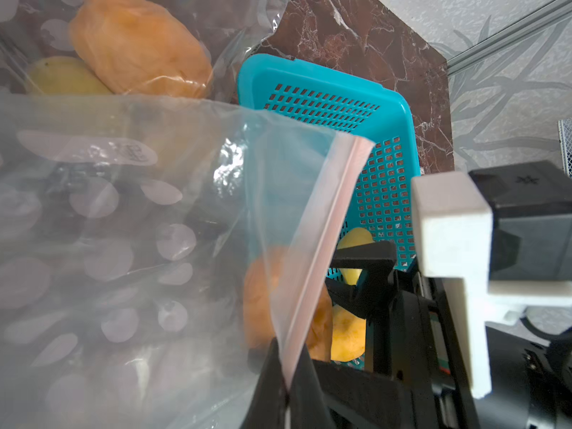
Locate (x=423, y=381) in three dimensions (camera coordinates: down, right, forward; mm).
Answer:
(68, 60, 105)

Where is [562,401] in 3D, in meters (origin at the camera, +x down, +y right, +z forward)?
(0.084, 0.132, 0.114)

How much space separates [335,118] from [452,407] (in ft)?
0.964

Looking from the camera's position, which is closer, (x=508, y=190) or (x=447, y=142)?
(x=508, y=190)

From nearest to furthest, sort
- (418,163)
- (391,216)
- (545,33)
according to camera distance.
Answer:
(418,163)
(391,216)
(545,33)

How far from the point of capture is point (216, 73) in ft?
0.630

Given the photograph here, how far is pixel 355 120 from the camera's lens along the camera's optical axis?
340mm

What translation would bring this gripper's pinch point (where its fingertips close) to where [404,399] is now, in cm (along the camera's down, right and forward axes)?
(2.2, 4.8, 0.3)

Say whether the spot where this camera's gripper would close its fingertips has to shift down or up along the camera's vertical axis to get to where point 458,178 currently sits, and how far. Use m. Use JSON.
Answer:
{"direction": "up", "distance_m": 0.062}

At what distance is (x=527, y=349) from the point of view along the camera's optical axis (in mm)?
128

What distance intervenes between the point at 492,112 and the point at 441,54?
0.206 m

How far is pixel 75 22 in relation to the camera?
152mm

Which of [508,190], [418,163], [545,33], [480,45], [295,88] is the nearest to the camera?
[508,190]

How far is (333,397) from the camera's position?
4.08 inches

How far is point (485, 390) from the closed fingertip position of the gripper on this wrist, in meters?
0.087

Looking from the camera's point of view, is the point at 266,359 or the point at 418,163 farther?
the point at 418,163

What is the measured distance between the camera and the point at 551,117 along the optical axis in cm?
55.4

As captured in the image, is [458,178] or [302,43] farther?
[302,43]

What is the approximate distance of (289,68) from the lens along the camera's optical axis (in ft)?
0.726

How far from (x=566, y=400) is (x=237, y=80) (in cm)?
26.7

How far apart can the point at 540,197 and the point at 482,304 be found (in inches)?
1.54

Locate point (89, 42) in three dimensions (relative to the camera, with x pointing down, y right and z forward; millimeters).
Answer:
(-101, -123, 151)

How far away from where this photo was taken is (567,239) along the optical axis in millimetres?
67

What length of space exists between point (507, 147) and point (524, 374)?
717mm

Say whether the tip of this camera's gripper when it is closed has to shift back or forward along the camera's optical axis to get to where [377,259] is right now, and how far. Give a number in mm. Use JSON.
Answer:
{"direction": "forward", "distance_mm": 65}

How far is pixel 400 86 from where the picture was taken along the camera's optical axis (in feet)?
1.742
